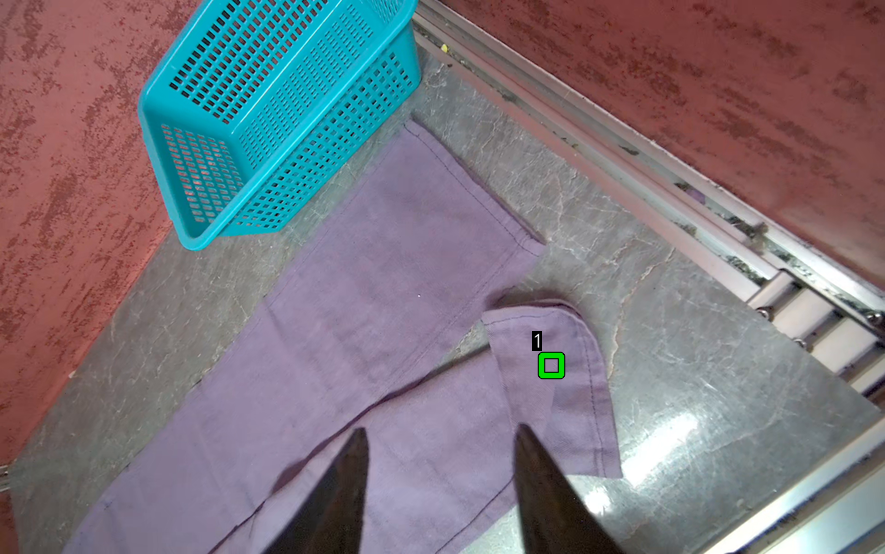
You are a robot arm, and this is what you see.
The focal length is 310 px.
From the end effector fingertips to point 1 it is 22.4cm.
